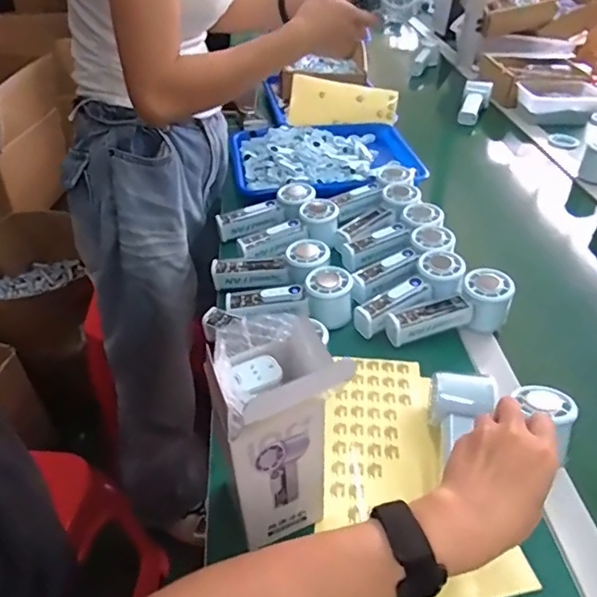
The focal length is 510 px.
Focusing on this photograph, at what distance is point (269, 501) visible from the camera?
396 mm

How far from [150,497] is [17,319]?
0.486 metres

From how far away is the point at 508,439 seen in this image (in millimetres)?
378

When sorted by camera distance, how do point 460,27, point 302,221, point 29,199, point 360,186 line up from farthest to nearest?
point 29,199
point 460,27
point 360,186
point 302,221

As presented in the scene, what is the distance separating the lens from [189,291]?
2.769 feet

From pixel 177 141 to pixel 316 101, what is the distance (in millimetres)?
380

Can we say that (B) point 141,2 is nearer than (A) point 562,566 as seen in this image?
No

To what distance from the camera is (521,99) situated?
111.9 centimetres

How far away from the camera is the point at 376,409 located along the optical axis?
1.752 feet

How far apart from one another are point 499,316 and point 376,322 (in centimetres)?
14.9

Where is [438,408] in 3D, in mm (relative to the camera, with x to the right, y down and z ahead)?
(136, 107, 498)

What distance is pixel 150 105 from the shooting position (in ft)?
1.973

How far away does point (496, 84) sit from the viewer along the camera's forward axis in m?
1.161

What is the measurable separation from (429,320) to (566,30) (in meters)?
1.143

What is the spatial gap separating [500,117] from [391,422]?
93.5cm

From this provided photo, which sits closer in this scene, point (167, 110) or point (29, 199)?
point (167, 110)

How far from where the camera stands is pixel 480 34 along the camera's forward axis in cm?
133.5

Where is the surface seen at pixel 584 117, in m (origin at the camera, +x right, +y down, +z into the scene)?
(0.623, -0.395, 1.114)

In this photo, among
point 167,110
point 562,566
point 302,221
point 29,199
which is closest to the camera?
point 562,566

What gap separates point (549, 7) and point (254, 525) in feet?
4.769

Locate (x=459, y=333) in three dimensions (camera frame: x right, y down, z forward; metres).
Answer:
(0.197, 0.043, 0.625)

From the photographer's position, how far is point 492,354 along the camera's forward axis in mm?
607
